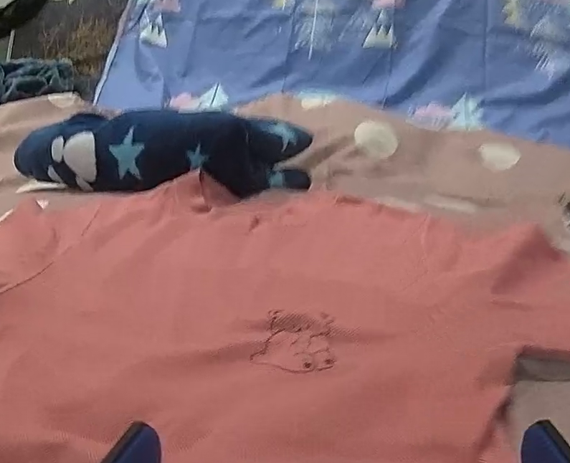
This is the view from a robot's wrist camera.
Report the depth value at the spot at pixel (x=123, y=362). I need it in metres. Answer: 0.241 metres
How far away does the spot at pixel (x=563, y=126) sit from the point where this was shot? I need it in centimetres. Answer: 86.6 centimetres
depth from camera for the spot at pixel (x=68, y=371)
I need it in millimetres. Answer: 233 millimetres
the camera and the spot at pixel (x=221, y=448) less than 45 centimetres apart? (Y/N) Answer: Y
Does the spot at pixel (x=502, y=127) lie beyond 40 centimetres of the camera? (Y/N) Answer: Y
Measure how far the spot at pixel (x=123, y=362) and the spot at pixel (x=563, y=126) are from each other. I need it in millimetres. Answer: 1025 millimetres
